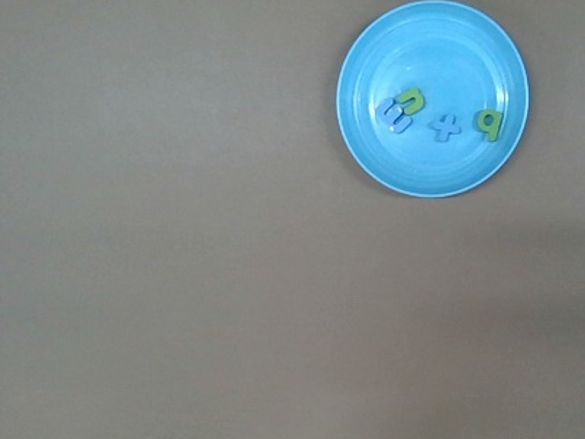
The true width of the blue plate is 0.198 m.
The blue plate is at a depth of 0.596 m.
